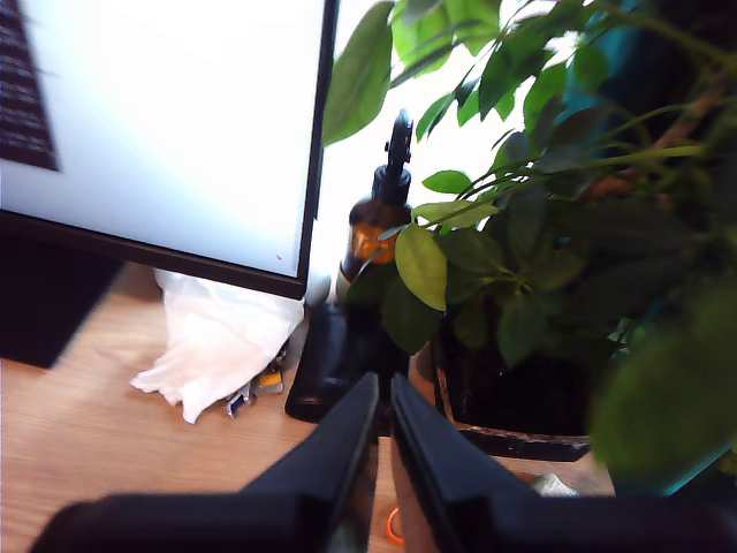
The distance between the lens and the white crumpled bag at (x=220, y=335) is 41.4 cm.
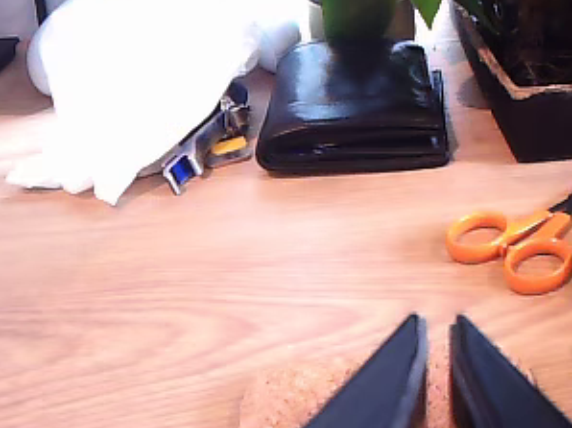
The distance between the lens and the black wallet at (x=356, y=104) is 43.7 cm.
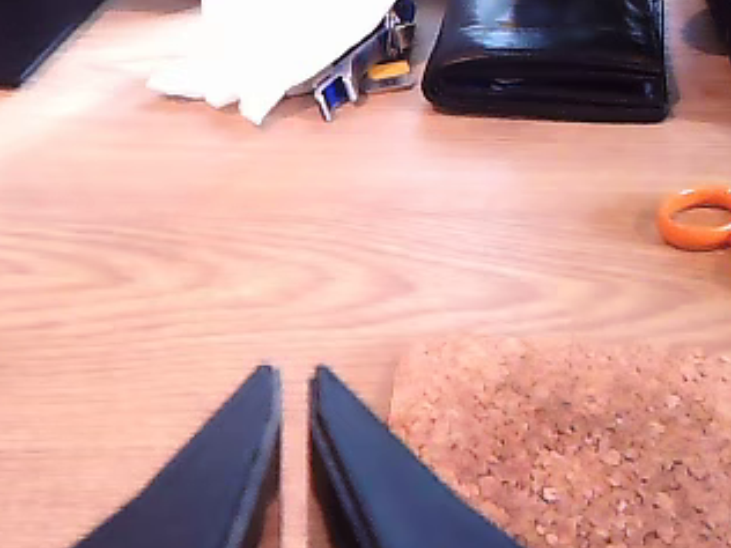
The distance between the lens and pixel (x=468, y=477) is 28.0 cm.
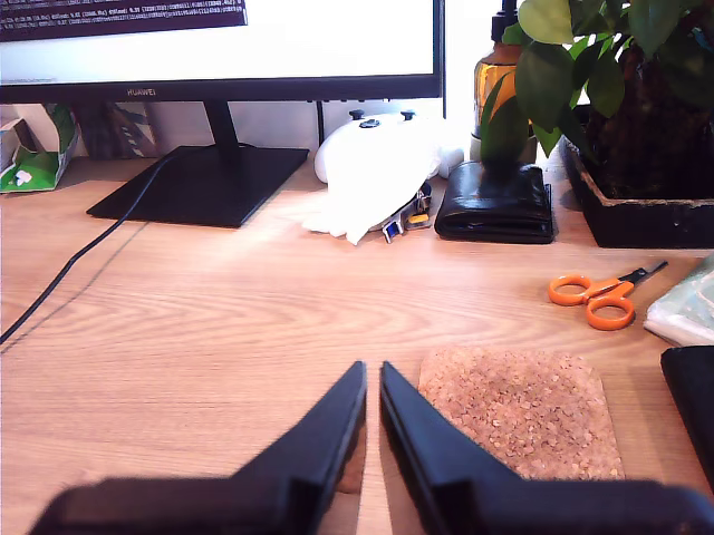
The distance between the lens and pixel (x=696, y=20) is 32.4 cm.
